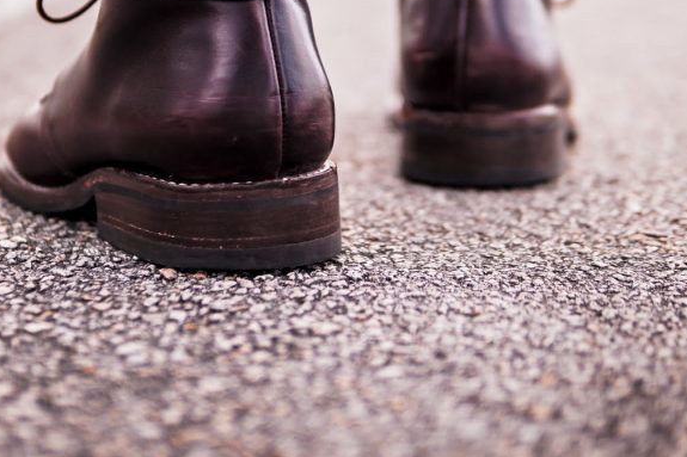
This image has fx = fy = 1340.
Looking through the camera, the brown leather boot at (189,135) is about 0.531 metres away.
Seen from the camera, the boot sole at (200,216) lies at a depth of 0.529 metres.
Of the pair the surface at (105,346) and the surface at (29,166), the one farther out is the surface at (29,166).
The depth of the surface at (244,11) is 0.534 metres.
The surface at (141,5) sits 0.543 metres from the camera.
A straight line from the boot sole at (200,216) to the brown leather boot at (189,135) would be 0.033 metres long.
